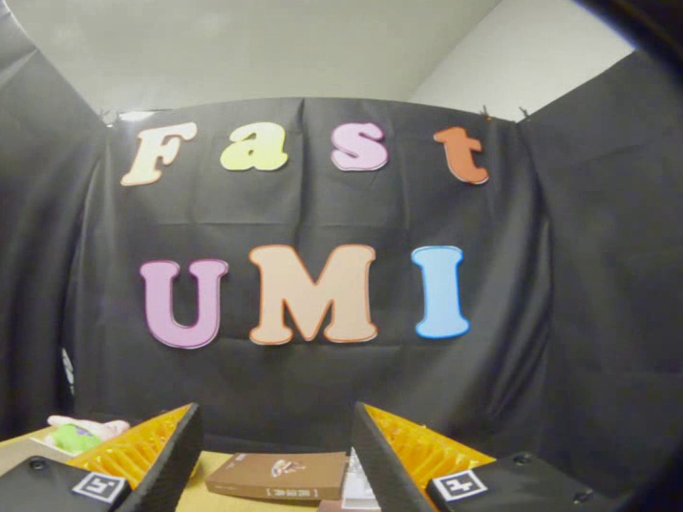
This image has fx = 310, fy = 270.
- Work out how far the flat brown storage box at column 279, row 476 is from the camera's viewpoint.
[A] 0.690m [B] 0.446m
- B
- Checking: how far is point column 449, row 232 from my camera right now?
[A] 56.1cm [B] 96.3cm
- B
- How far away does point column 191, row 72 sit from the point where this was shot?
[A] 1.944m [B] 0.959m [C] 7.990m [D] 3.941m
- A
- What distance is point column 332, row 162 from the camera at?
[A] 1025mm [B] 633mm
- A
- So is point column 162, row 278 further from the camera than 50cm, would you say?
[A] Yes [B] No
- A
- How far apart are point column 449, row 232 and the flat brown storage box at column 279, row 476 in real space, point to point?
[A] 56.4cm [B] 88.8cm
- B
